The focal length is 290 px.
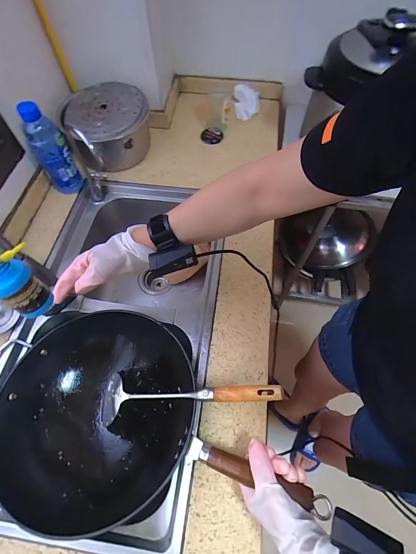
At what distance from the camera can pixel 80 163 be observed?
733mm

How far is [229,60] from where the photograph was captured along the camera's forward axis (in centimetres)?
74.9

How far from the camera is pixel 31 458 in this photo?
1.640ft

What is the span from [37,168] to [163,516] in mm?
779

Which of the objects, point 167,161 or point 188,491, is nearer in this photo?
point 188,491

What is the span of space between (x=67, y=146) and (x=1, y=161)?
0.574 feet

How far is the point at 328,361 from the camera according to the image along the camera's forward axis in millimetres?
645

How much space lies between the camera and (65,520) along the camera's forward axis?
44.4 centimetres

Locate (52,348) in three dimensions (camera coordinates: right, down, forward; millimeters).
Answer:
(-320, 148, 588)

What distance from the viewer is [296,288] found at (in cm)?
133.9

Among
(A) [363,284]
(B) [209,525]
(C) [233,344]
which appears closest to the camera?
(B) [209,525]

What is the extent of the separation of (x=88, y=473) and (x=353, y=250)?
1120mm

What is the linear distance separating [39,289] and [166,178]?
55.3 cm

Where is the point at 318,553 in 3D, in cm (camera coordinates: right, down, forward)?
(12.6, 31.7, 32.8)

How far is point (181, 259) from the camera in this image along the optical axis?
1.384 feet

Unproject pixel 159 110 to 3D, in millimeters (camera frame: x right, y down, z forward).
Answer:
(-147, -504, 867)

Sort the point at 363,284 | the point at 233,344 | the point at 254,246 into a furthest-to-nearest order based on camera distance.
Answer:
the point at 363,284 > the point at 254,246 > the point at 233,344

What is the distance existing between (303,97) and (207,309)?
2.516ft

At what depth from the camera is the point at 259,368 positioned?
52.9 cm

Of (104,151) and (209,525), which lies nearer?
(209,525)

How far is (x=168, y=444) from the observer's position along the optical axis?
0.50m

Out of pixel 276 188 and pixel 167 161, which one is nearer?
pixel 276 188

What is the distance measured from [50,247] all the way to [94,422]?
412mm
